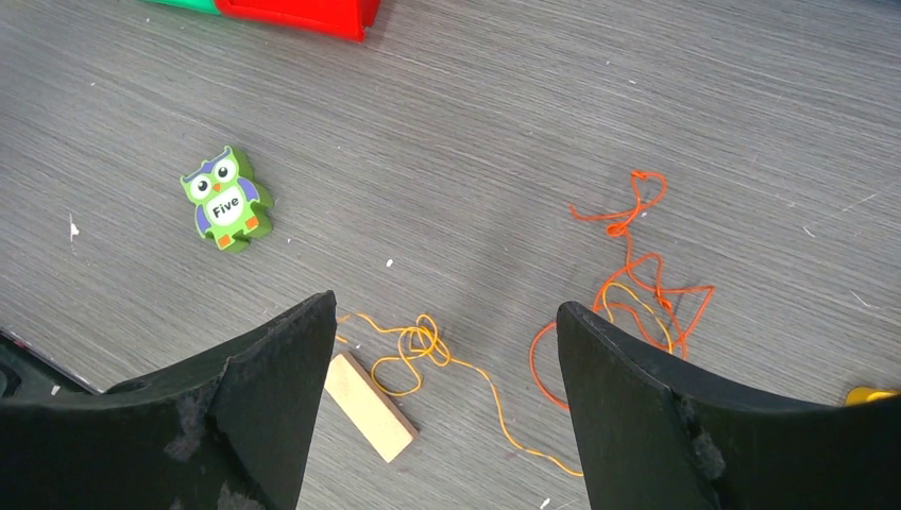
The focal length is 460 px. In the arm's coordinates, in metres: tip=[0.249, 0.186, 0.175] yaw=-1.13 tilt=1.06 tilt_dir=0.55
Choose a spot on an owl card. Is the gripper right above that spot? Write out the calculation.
Owl card: at (230, 199)
Where the gripper would land: (497, 320)
Offset right in the picture ≈ -0.191 m
Offset up in the picture ≈ 0.088 m
Picture right, in the arm's axes = (cos(yaw), sin(yaw)) = (cos(-1.13), sin(-1.13)) = (0.427, -0.904)
Picture up, in the arm's axes = (-sin(yaw), cos(yaw)) = (0.904, 0.427)
Move = offset right * picture right + offset up * picture up = -0.191 * (0.427, -0.904) + 0.088 * (0.904, 0.427) = (-0.002, 0.210) m
Goal = tip + move = (0.249, 0.186) + (-0.002, 0.210) = (0.247, 0.396) m
Distance to move = sqrt((-0.002)^2 + 0.210^2) = 0.210 m
Lined up (within 0.02 m)? 0.210 >= 0.02, so no
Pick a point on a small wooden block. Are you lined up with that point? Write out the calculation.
Small wooden block: at (386, 427)
Where the gripper would land: (497, 320)
Offset right in the picture ≈ -0.072 m
Offset up in the picture ≈ -0.069 m
Picture right, in the arm's axes = (cos(yaw), sin(yaw)) = (cos(-1.13), sin(-1.13)) = (0.427, -0.904)
Picture up, in the arm's axes = (-sin(yaw), cos(yaw)) = (0.904, 0.427)
Move = offset right * picture right + offset up * picture up = -0.072 * (0.427, -0.904) + (-0.069) * (0.904, 0.427) = (-0.093, 0.036) m
Goal = tip + move = (0.249, 0.186) + (-0.093, 0.036) = (0.156, 0.222) m
Distance to move = sqrt((-0.093)^2 + 0.036^2) = 0.100 m
Lined up (within 0.02 m)? 0.100 >= 0.02, so no
